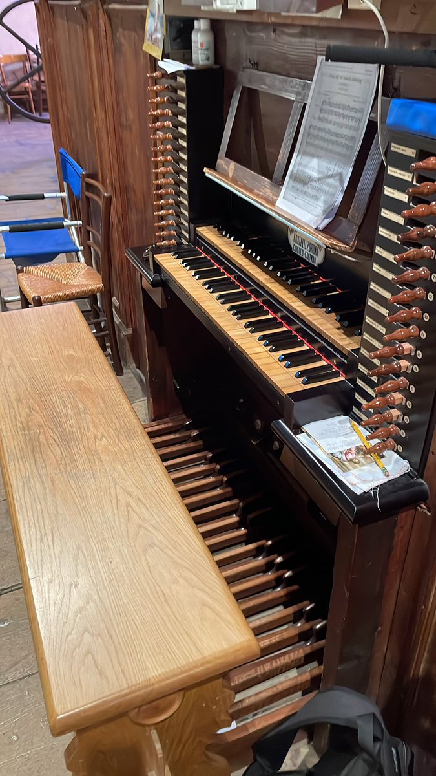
Compare the depth of the wooden baton keyboard at (251, 568) and the yellow pencil at (367, 446); which is closer to the camera? Reply in plain English.
Answer:
I'd say the yellow pencil.
Between the ladder-back chair at (81, 273) and the sheet music at (328, 140), which is further from where the shot was taken? Reply in plain English.
Answer:
Looks like the ladder-back chair.
Estimate the camera's range to the spot at pixel (139, 491). (in m) Reply in plain English.
Answer:
Estimated at 1.76 m.
What's the depth of the spot at pixel (162, 340) in this frame? (in m) Reply in plain English.
Answer:
2.72 m, roughly.
How far is the wooden baton keyboard at (251, 568) away from the sheet music at (328, 140)? (in m) Reply in plain English.
Answer:
My estimate is 1.04 m.
For this image, determine the depth of the spot at pixel (108, 596). (in m) Reply in plain English.
Answer:
I'd say 1.55 m.
In the actual world, the spot at pixel (108, 596) is how far from the ladder-back chair at (81, 273)? (in m) Reply in plain English.
Answer:
roughly 1.99 m
Work out how far the spot at pixel (194, 564) is from the camera's viewpoint. (in m) Reply in plain English.
Answer:
1.62 m, roughly.
